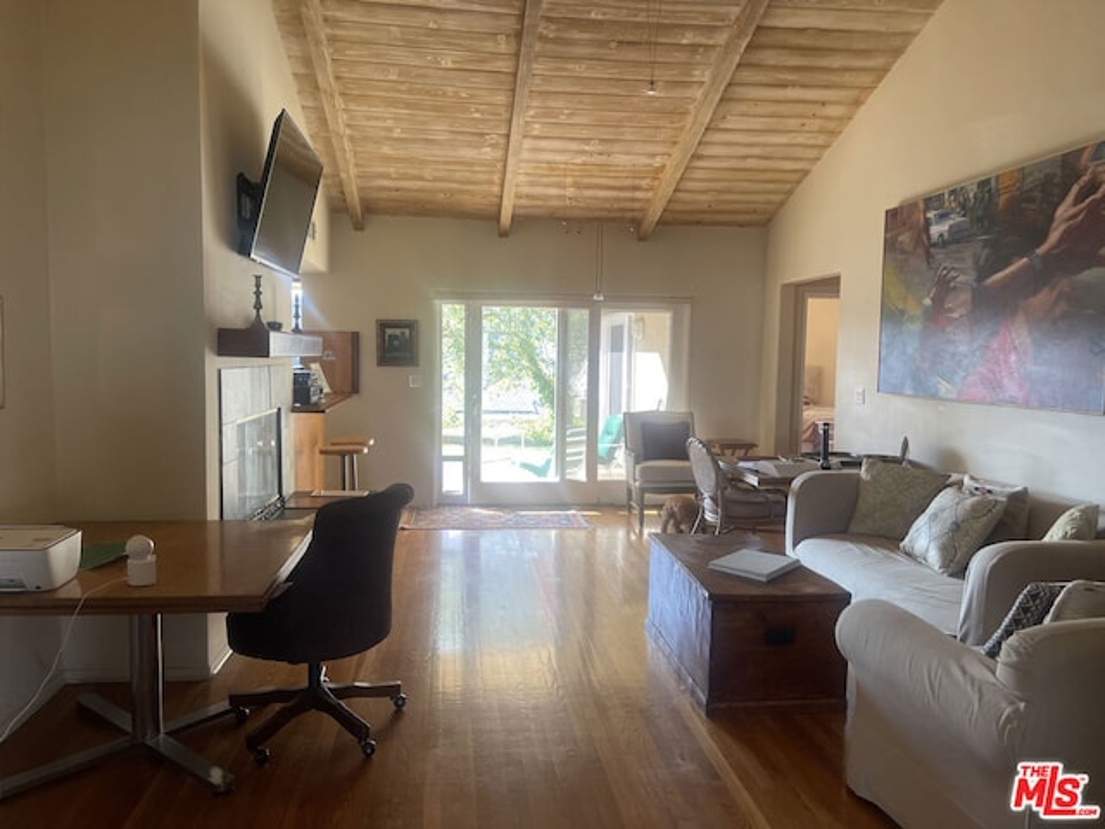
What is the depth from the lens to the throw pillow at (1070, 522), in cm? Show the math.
Opposite edges: (1045, 532), (1097, 530)
Actual size across the view ≈ 19.9 cm
Size in pixels = √((1097 − 1045)² + (532 − 530)²) = 52 px
Focal length ≈ 790 px
Depth = focal length × actual size ÷ size in pixels = 790 × 19.9 ÷ 52 = 302.3 cm
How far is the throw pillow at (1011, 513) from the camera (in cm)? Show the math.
Opposite edges: (991, 480), (991, 543)
Actual size across the view ≈ 28.4 cm
Size in pixels = 543 − 480 = 63 px
Depth = focal length × actual size ÷ size in pixels = 790 × 28.4 ÷ 63 = 356.1 cm
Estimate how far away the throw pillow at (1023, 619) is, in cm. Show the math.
Opposite edges: (1049, 582), (994, 660)
Actual size across the view ≈ 25.8 cm
Size in pixels = √((1049 − 994)² + (660 − 582)²) = 95 px
Depth = focal length × actual size ÷ size in pixels = 790 × 25.8 ÷ 95 = 214.5 cm
